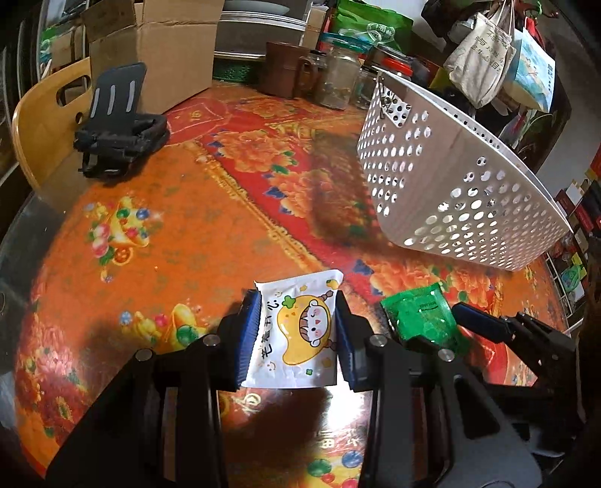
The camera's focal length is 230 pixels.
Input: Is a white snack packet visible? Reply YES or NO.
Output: YES
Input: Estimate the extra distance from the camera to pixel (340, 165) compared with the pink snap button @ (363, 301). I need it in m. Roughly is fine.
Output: Pink snap button not found
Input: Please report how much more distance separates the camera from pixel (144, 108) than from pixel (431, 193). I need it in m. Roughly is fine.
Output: 0.09 m
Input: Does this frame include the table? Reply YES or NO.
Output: YES
